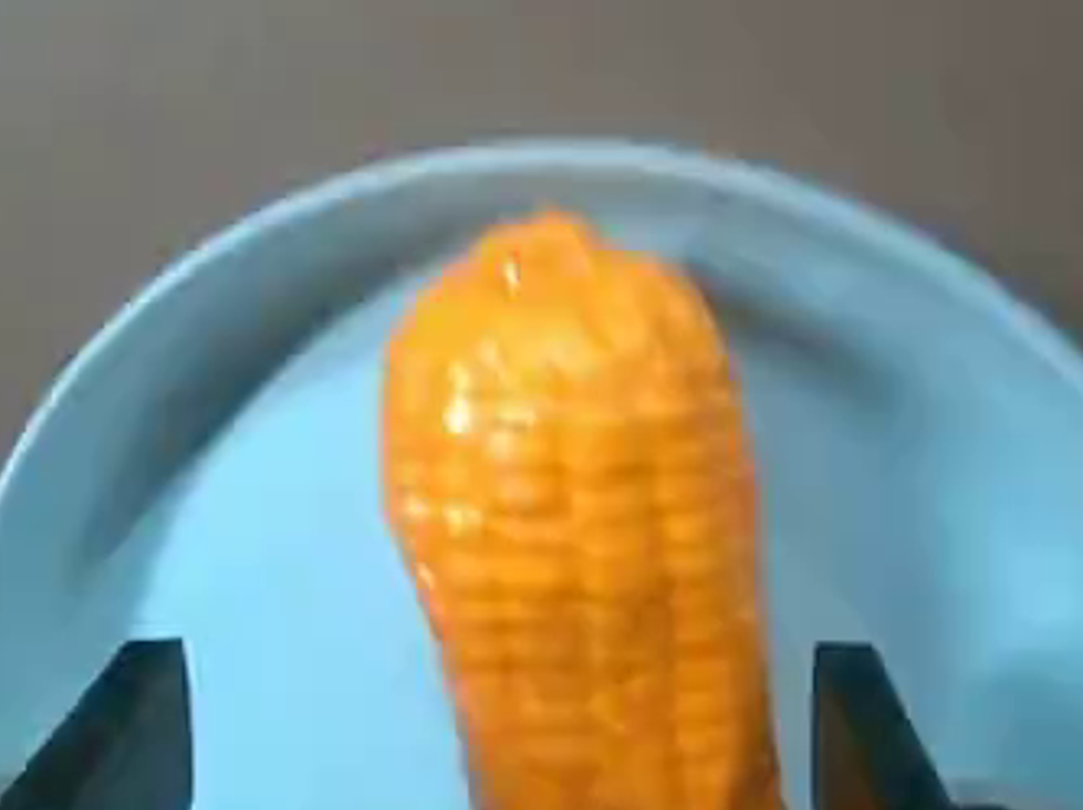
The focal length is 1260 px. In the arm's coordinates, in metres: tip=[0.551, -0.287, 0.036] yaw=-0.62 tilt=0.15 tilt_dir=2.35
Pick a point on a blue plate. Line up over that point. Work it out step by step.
Blue plate: at (974, 509)
Where the gripper would land: (507, 671)
Offset right in the image ~ 0.059 m
Offset up in the image ~ 0.015 m
Image right, in the arm's axes = (cos(yaw), sin(yaw)) = (cos(-0.62), sin(-0.62)) = (0.814, -0.581)
Image up, in the arm's axes = (-sin(yaw), cos(yaw)) = (0.581, 0.814)
Move = offset right * image right + offset up * image up = 0.059 * (0.814, -0.581) + 0.015 * (0.581, 0.814) = (0.057, -0.022) m
Target = tip + move = (0.551, -0.287) + (0.057, -0.022) = (0.608, -0.309) m
Distance to move = sqrt(0.057**2 + (-0.022)**2) = 0.061 m
Lined up to begin with (within 0.02 m)? 0.061 >= 0.02, so no
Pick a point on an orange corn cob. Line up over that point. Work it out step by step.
Orange corn cob: at (567, 466)
Where the gripper would land: (507, 671)
Offset right in the image ~ 0.011 m
Offset up in the image ~ 0.031 m
Image right, in the arm's axes = (cos(yaw), sin(yaw)) = (cos(-0.62), sin(-0.62)) = (0.814, -0.581)
Image up, in the arm's axes = (-sin(yaw), cos(yaw)) = (0.581, 0.814)
Move = offset right * image right + offset up * image up = 0.011 * (0.814, -0.581) + 0.031 * (0.581, 0.814) = (0.027, 0.019) m
Target = tip + move = (0.551, -0.287) + (0.027, 0.019) = (0.578, -0.268) m
Distance to move = sqrt(0.027**2 + 0.019**2) = 0.033 m
Lined up to begin with (within 0.02 m)? 0.033 >= 0.02, so no
